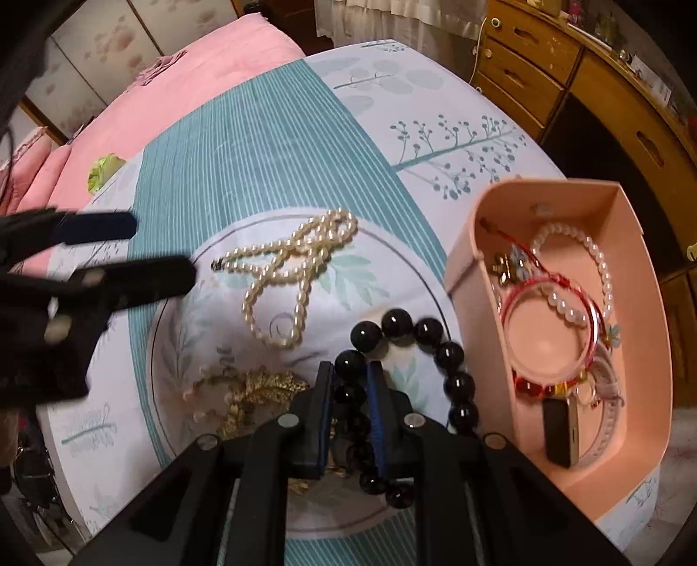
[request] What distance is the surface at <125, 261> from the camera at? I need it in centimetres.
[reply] 6.5
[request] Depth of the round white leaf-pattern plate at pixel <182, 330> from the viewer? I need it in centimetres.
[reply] 15.0
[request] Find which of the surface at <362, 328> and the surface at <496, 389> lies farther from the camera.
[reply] surface at <362, 328>
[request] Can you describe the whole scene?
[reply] A dark gripper reaches over a surface with a teal and white leaf pattern, where strings of beads and some gold-coloured jewellery are laid out. On the right, an open container holds bangles, bracelets and other small items. Behind are a pink-covered bed and wooden furniture with drawers.
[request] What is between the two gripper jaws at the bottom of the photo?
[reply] Part of a string of black beads
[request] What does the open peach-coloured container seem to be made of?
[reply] It seems to be made of smooth, rigid plastic.
